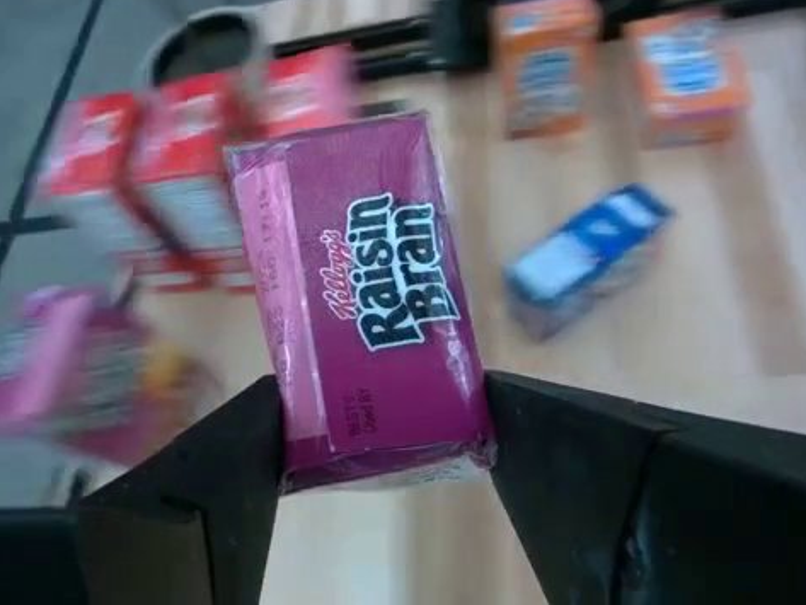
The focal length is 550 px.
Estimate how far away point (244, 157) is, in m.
0.112
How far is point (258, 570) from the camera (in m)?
0.083
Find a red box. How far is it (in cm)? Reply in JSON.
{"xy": [310, 77], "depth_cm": 26.9}
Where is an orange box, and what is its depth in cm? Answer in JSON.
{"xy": [692, 75], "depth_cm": 48.1}
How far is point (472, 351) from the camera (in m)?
0.101
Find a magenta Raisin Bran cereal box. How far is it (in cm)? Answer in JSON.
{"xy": [336, 186], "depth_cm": 10.7}
